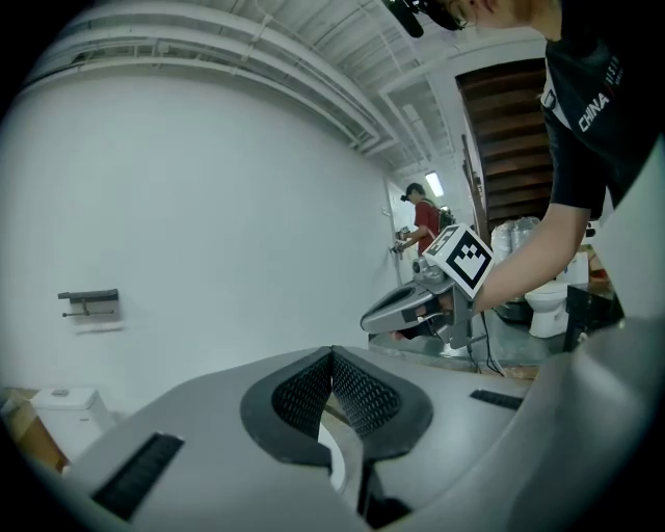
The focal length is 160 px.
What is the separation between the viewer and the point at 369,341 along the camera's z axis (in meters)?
1.572

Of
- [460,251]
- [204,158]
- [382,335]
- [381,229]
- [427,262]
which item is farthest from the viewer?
[381,229]

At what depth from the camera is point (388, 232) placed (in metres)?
2.093

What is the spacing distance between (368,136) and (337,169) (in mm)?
727

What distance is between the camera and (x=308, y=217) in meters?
1.154

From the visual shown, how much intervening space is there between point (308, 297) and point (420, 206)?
4.866ft

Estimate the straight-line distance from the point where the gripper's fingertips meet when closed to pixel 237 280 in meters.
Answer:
0.846

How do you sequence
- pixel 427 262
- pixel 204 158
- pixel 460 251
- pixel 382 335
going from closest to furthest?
pixel 460 251
pixel 427 262
pixel 204 158
pixel 382 335

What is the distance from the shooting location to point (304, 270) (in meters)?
1.094

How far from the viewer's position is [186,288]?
1.954 feet

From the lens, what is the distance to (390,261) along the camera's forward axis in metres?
2.036

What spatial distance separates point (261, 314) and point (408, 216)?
9.762 ft

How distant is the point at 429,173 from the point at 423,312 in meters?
3.263

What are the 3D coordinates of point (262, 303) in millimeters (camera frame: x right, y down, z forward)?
(-404, 219, 862)

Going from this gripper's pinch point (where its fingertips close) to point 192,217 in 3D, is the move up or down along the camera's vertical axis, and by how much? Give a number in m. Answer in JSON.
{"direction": "up", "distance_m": 0.303}

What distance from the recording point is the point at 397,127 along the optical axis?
1536 millimetres

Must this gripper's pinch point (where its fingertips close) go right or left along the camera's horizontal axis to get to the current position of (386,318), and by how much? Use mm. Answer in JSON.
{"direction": "right", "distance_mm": 61}

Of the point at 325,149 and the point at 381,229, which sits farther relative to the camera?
the point at 381,229

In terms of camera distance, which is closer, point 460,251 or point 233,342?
point 460,251

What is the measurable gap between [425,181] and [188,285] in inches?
150.99

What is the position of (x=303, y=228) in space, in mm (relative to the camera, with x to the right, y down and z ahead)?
(-202, -281, 1120)

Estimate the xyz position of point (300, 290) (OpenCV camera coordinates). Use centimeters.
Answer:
(-21.1, 16.5, 105.8)

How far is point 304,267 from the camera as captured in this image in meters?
1.097

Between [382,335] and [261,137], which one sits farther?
[382,335]

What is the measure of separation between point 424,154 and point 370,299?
90.41 inches

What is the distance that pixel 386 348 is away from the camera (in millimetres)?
1416

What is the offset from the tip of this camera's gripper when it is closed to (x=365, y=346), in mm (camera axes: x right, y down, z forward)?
(342, 784, 1407)
